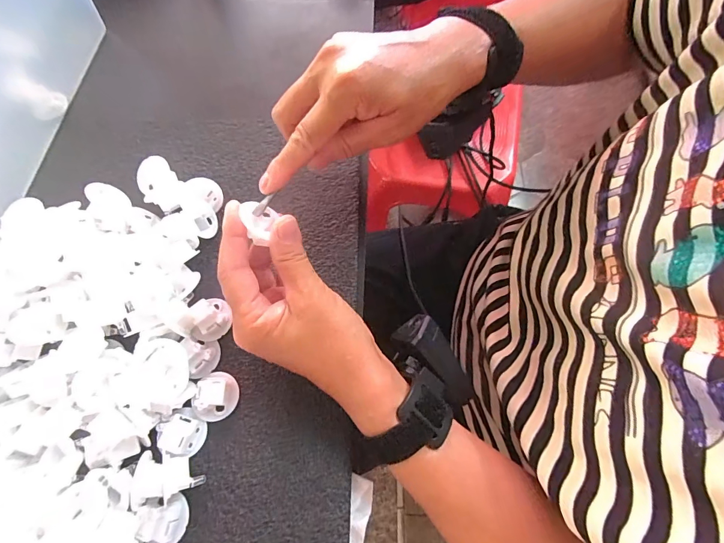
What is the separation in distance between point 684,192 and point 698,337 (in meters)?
0.078

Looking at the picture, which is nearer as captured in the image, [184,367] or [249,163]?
[184,367]

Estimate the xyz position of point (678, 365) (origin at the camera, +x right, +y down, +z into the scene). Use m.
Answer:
(0.140, 0.042, 0.170)

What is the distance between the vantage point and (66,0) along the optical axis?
374mm

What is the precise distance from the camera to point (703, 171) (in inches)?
7.69

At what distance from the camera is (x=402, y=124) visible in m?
0.242

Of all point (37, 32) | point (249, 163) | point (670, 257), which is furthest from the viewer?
point (37, 32)

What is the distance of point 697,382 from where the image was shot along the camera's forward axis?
0.162m

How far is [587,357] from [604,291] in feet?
0.135

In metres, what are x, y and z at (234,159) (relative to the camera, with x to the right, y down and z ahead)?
(-0.113, -0.100, 0.341)

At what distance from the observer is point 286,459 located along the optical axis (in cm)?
25.8

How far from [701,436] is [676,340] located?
0.137 ft

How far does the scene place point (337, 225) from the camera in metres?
0.318

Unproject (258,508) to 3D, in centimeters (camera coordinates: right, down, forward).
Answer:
(-6.7, 15.1, 24.5)

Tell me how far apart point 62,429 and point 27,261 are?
12.3 cm

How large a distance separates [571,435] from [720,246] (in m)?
0.122

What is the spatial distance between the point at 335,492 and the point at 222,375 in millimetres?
112

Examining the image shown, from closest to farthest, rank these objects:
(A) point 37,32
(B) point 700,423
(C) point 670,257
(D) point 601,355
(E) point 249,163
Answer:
(B) point 700,423, (C) point 670,257, (D) point 601,355, (E) point 249,163, (A) point 37,32

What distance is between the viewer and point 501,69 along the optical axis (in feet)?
0.864

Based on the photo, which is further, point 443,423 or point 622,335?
point 443,423

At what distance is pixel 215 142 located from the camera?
1.138 feet

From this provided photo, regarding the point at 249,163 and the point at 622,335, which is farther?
the point at 249,163

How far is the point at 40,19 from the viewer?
1.240ft
